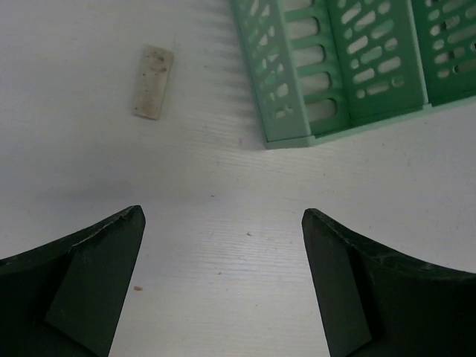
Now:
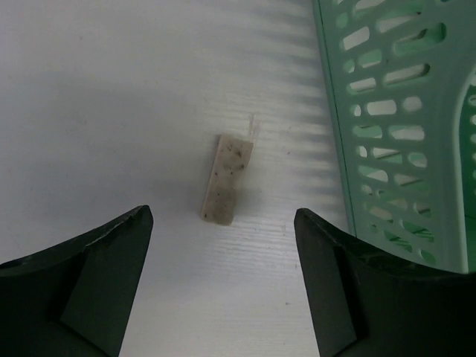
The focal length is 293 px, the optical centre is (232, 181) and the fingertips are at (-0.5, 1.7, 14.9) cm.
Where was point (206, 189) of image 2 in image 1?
[136, 86]
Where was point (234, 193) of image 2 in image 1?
[159, 90]
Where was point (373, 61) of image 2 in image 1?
out of view
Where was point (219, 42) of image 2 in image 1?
out of view
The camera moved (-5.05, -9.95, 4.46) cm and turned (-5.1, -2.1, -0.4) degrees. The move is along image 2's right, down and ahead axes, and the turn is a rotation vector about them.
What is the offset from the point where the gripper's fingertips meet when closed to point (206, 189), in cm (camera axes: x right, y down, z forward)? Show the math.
In image 1: (136, 86)
Lens distortion: small
With the camera's turn undone = (136, 86) rotated by (5.1, 2.1, 0.4) degrees = (146, 57)
Parallax in y = 57 - 189 = -132 px
Pixels from centre = 57 - 181 = -124 px
Depth = (focal length · move down - pixels from centre · move ahead) / parallax = (293 · (-9.95) - (-124) · 4.46) / (-132) = (-2915.35 - (-553.04)) / (-132) = -2362.31 / (-132) = 17.9 cm
Right of the camera = (x - centre x) · depth / focal length = (206 - 232) · 17.9 / 293 = -1.6 cm
Down from the camera = (y - centre y) · depth / focal length = (189 - 181) · 17.9 / 293 = 0.5 cm
Offset = (right, down, depth) - fingertips = (-1.6, 0.5, 17.9) - (-0.5, 1.7, 14.9) = (-1.1, -1.2, 3.0) cm
Between the fingers? no
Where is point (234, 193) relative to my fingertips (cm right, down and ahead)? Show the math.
In image 1: (159, 90)
Lens distortion: small
With the camera's turn undone = (159, 90) rotated by (5.1, 2.1, 0.4) degrees = (169, 61)
Parallax in y = 61 - 193 = -132 px
Pixels from centre = 61 - 181 = -120 px
Depth = (focal length · move down - pixels from centre · move ahead) / parallax = (293 · (-9.95) - (-120) · 4.46) / (-132) = (-2915.35 - (-535.2)) / (-132) = -2380.15 / (-132) = 18.0 cm
Right of the camera = (x - centre x) · depth / focal length = (234 - 232) · 18.0 / 293 = 0.1 cm
Down from the camera = (y - centre y) · depth / focal length = (193 - 181) · 18.0 / 293 = 0.7 cm
Offset = (right, down, depth) - fingertips = (0.1, 0.7, 18.0) - (-0.5, 1.7, 14.9) = (0.6, -1.0, 3.1) cm
Between the fingers? no
